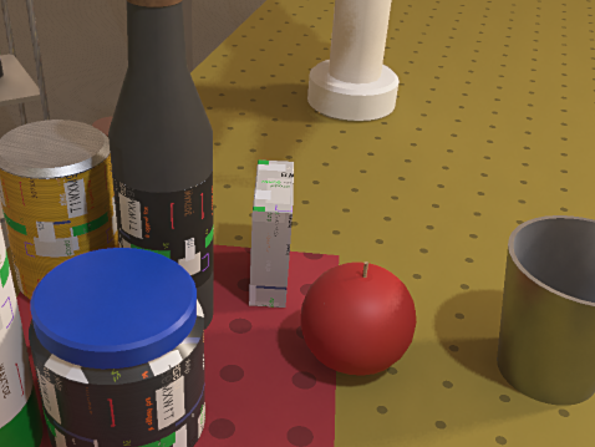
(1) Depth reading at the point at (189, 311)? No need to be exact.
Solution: 0.37 meters
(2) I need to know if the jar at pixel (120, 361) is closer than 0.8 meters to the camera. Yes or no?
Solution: yes
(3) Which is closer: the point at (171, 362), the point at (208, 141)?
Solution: the point at (171, 362)
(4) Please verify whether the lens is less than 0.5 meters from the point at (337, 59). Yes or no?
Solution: no
